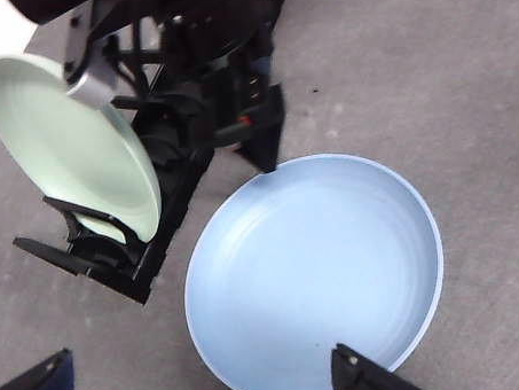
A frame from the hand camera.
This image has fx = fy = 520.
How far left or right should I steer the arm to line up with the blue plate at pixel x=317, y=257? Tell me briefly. Close to 8.8 cm right.
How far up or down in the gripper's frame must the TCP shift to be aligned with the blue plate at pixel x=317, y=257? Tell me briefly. It's 6.8 cm down in the gripper's frame.
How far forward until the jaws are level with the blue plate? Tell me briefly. Roughly 26.2 cm.
